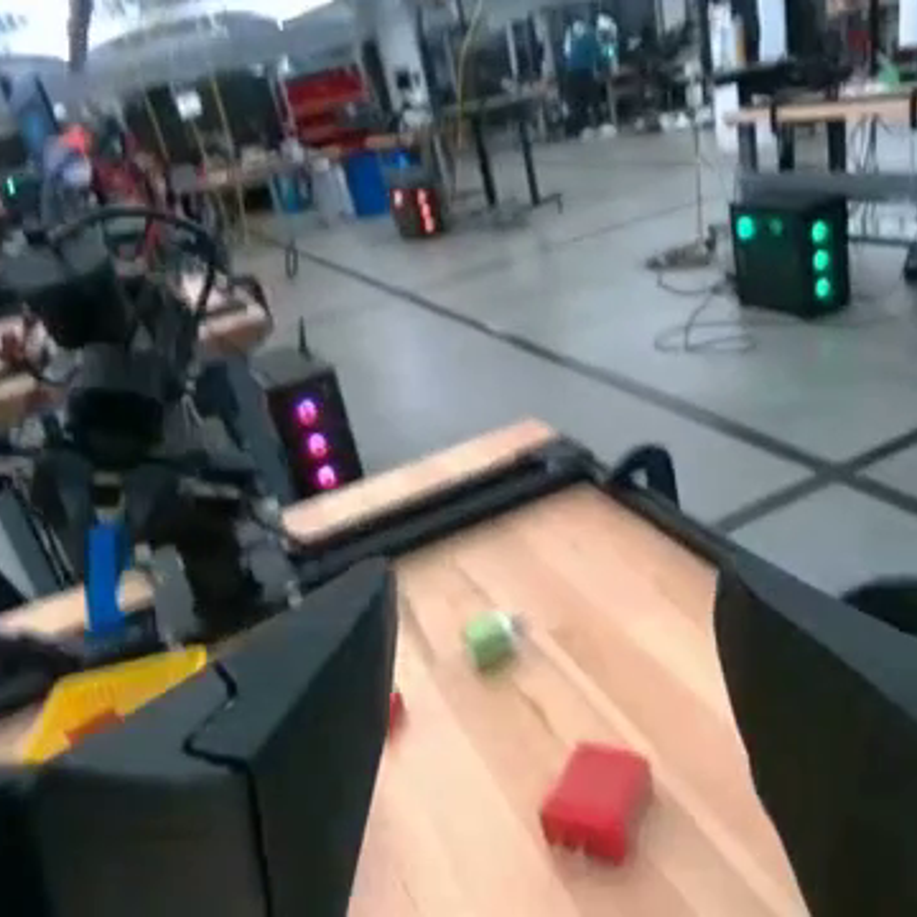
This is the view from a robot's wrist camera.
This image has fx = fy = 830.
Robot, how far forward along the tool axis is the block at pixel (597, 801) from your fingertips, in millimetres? 260 millimetres
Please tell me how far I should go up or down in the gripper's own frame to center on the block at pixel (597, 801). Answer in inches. 11.1 inches down
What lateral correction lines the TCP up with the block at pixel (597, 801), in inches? 1.9 inches right
